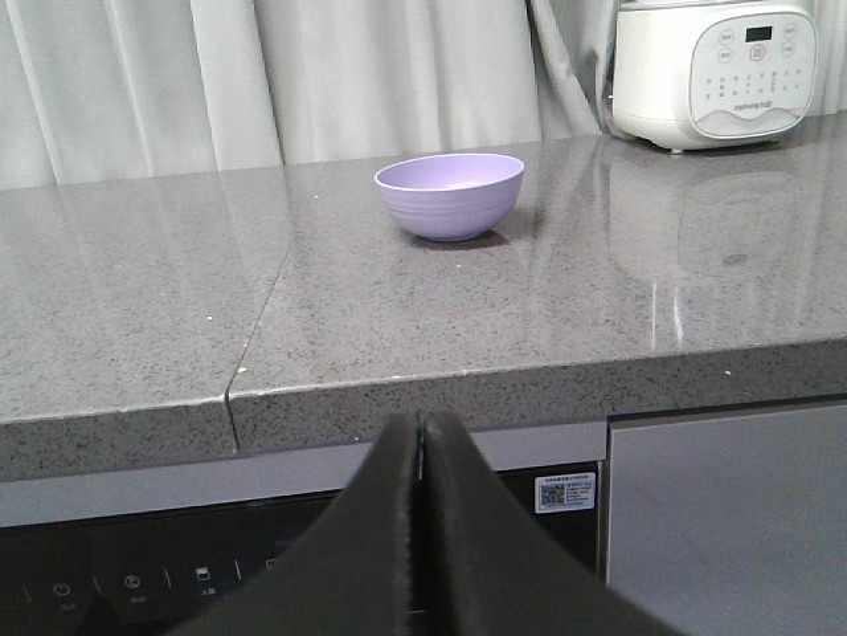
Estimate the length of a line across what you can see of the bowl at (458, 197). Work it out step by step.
Actual size ~ 11.4 cm
Edge pixels: (381, 197), (516, 197)
Size in pixels = 516 - 381 = 135 px
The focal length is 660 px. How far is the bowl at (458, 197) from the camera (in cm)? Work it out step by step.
Depth = focal length * actual size / size in pixels = 660 * 11.4 / 135 = 55.7 cm
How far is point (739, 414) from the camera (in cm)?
41.2
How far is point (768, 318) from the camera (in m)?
0.405
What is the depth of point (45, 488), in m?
0.405
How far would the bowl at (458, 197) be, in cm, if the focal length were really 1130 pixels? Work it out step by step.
Depth = focal length * actual size / size in pixels = 1130 * 11.4 / 135 = 95.4 cm
